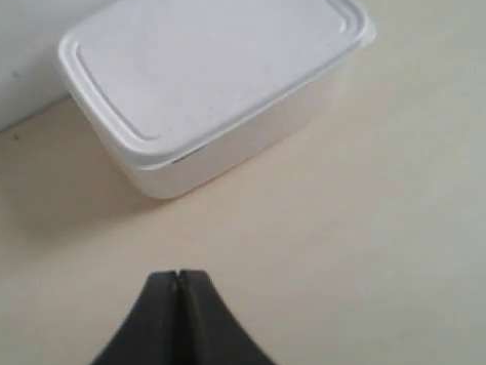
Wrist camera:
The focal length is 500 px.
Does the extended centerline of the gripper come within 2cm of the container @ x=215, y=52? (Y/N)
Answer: N.
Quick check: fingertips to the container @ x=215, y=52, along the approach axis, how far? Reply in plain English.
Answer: The approach-axis offset between the TCP and the container @ x=215, y=52 is 23.7cm.
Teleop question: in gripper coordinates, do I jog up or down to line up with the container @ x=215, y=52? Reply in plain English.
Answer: In the gripper's own frame, the vertical direction toward the container @ x=215, y=52 is up.
